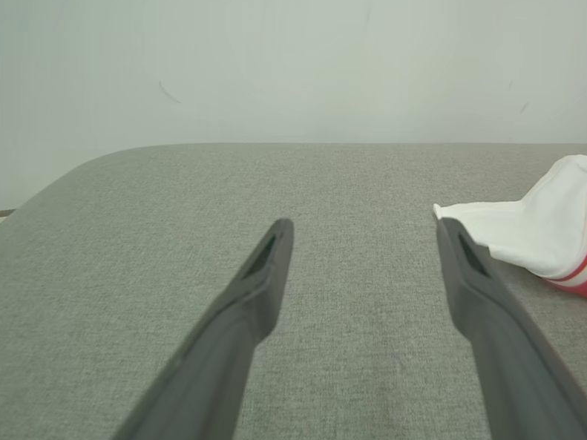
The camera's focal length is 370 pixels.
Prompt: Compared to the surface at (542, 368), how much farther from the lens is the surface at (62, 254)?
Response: 24.5 centimeters.

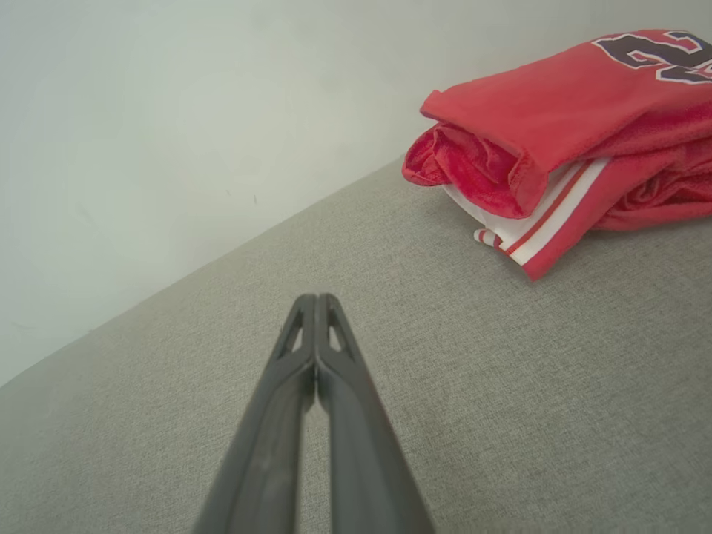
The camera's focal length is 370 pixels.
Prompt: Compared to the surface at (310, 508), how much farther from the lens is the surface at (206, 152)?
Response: 36.3 centimeters.

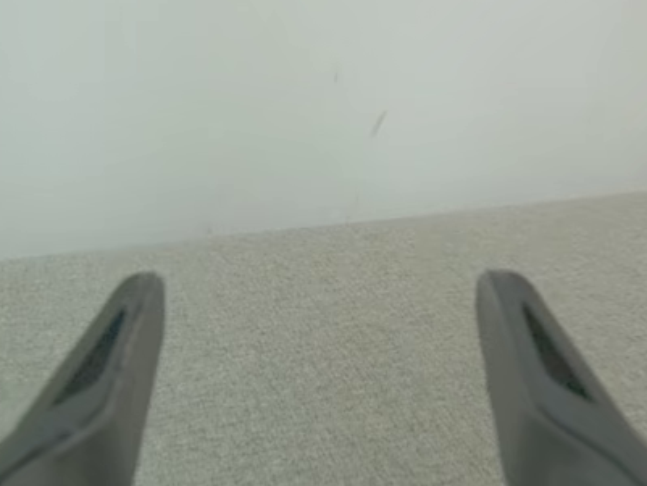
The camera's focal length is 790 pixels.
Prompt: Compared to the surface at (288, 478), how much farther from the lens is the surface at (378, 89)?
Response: 30.0 centimeters.

